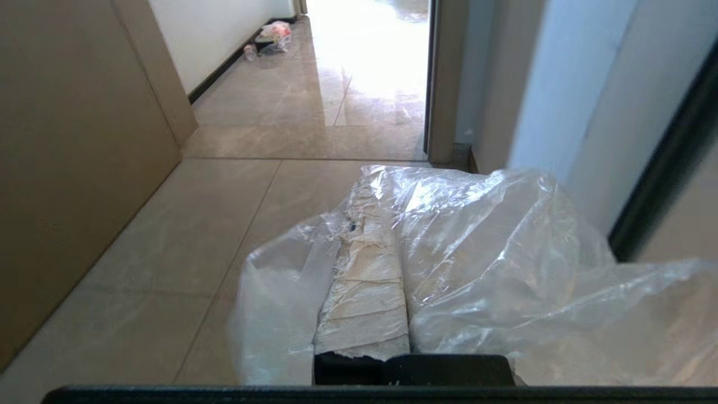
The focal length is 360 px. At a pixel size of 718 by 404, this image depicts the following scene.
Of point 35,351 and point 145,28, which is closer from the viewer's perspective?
point 35,351

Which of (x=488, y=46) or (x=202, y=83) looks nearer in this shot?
(x=488, y=46)

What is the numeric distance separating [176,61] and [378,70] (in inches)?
39.29

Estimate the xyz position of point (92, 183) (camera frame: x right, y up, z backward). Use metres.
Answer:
(-0.742, 0.056, -1.006)

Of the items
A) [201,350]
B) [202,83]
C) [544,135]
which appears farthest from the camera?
[202,83]

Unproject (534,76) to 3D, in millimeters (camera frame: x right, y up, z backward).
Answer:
(322, 234, -659)

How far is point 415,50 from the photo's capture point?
7.124ft

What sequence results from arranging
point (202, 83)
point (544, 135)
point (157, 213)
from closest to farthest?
point (544, 135)
point (157, 213)
point (202, 83)

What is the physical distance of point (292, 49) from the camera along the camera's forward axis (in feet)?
7.671

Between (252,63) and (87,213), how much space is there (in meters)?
1.479

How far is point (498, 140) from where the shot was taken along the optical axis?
35.71 inches

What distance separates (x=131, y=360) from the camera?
800 millimetres

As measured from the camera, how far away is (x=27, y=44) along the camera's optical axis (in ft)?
2.728

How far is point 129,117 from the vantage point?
1.142 meters

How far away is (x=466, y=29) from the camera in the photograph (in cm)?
100.4

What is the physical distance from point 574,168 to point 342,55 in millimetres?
1910

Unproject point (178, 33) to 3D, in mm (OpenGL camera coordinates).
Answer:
(-846, 799, -1699)

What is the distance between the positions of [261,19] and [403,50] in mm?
1135

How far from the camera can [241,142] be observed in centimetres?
148.1

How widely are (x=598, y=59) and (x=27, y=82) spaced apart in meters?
1.133

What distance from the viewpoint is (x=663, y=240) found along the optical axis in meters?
0.522

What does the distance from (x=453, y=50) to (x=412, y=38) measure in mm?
1440

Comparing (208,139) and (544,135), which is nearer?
(544,135)
